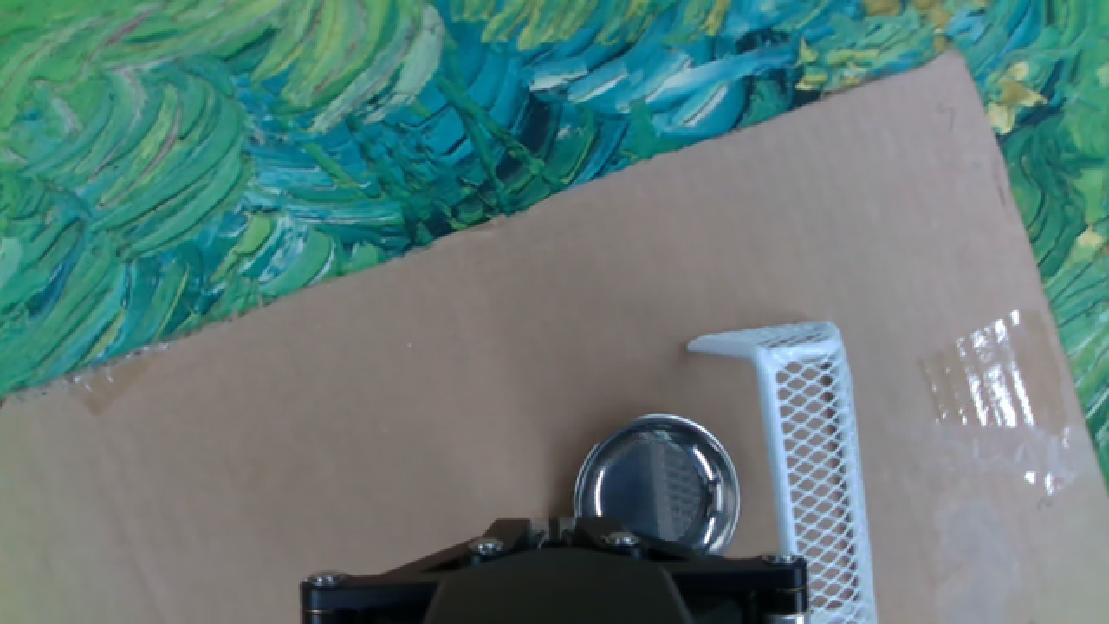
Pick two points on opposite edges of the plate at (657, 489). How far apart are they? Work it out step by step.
True size: about 5.9 cm
Opposite edges: (588, 456), (738, 498)
Apparent size = sqrt((738 - 588)^2 + (498 - 456)^2) = 156 px
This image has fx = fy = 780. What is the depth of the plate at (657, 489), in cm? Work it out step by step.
Distance from the camera = focal length * true size / apparent size = 780 * 5.9 / 156 = 29.5 cm
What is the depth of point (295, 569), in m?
0.269
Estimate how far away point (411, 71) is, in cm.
27.9
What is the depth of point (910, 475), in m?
0.312
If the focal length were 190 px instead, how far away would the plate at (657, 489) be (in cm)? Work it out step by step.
Distance from the camera = focal length * true size / apparent size = 190 * 5.9 / 156 = 7.2 cm
